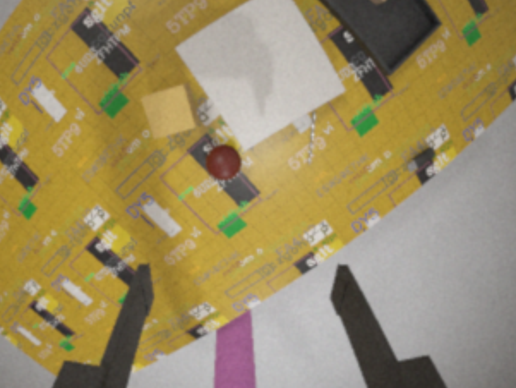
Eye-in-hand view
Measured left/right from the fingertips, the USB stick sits 23.9 cm right.
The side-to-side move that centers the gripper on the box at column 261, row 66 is 2.6 cm right.
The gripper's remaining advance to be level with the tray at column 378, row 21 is 22.7 cm.
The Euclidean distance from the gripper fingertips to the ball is 19.5 cm.
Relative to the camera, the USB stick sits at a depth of 34.9 cm.
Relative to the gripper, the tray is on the right.
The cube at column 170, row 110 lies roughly 20.8 cm from the fingertips.
